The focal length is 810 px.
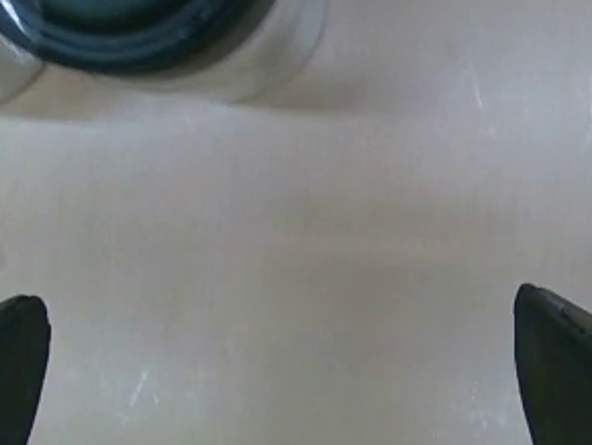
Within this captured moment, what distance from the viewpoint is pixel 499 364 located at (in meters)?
0.250

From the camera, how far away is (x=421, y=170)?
0.809 feet

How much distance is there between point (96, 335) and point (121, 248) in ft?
0.099

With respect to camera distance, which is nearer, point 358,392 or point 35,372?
point 35,372

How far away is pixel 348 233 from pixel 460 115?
1.96 inches

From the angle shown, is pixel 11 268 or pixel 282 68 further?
pixel 11 268

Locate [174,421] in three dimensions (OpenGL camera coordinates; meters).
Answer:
(-0.039, -0.065, -0.264)

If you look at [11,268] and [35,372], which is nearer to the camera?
[35,372]

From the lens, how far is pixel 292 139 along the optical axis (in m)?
0.250

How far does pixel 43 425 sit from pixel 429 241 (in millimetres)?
141

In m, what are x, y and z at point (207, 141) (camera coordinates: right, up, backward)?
(-0.028, 0.025, -0.253)

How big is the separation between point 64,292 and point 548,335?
0.589 feet

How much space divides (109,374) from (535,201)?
0.146 meters

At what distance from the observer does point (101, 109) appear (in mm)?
256

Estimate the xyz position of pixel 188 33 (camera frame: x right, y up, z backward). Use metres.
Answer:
(-0.018, 0.032, -0.138)

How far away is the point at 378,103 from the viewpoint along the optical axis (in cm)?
24.6

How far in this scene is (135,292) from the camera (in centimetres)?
26.1

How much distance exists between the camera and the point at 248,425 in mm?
261

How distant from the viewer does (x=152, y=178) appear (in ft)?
0.841

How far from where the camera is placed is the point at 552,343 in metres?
0.125

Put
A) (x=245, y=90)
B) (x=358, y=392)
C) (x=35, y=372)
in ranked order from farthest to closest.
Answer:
(x=358, y=392)
(x=245, y=90)
(x=35, y=372)

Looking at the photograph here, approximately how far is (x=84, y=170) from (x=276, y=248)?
0.218ft

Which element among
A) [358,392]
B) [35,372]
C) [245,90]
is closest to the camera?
[35,372]
